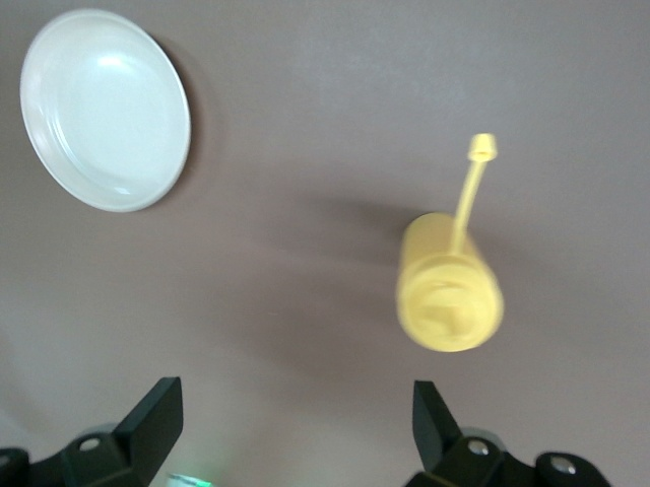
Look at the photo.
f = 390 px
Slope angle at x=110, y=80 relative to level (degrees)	0°
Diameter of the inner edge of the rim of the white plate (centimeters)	18.8 cm
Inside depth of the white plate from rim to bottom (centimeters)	1.6 cm
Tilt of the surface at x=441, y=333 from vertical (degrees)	71°
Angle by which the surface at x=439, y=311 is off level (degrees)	12°
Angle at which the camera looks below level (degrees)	70°
